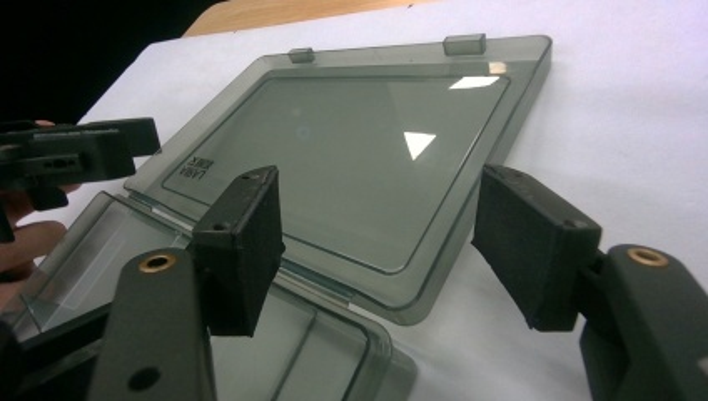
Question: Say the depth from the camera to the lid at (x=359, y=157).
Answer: Approx. 184 millimeters.

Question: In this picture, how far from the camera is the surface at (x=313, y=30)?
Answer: Approx. 280 millimeters.

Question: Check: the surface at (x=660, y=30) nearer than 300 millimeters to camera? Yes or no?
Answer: Yes.

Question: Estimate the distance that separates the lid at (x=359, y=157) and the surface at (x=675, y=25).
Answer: Approx. 138 millimeters.

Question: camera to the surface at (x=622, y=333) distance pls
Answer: Approx. 56 millimeters.

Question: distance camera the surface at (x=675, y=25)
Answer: Approx. 141 millimeters.

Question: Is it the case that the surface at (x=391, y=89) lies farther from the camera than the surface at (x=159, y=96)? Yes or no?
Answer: No.

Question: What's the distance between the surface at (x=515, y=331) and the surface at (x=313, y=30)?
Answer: Approx. 254 millimeters.

